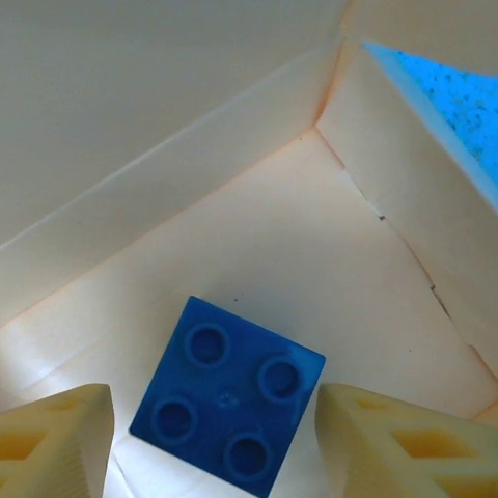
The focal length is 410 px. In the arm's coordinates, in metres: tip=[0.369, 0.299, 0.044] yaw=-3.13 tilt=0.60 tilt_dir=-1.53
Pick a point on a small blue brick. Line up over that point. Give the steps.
Small blue brick: at (227, 411)
Where the gripper would land: (214, 404)
Gap right in the image ≈ 0.003 m
Gap up in the image ≈ 0.000 m
Image right, in the arm's axes = (cos(yaw), sin(yaw)) = (cos(-3.13), sin(-3.13)) = (-1.000, -0.012)
Image up, in the arm's axes = (-sin(yaw), cos(yaw)) = (0.012, -1.000)
Move = gap right · image right + gap up · image up = 0.003 · (-1.000, -0.012) + 0.000 · (0.012, -1.000) = (-0.003, 0.000) m
New position = tip + move = (0.369, 0.299) + (-0.003, 0.000) = (0.366, 0.299) m
Length of the move = √((-0.003)² + 0.000²) = 0.003 m
Lined up before the move (within 0.02 m)? 0.003 < 0.02, so yes
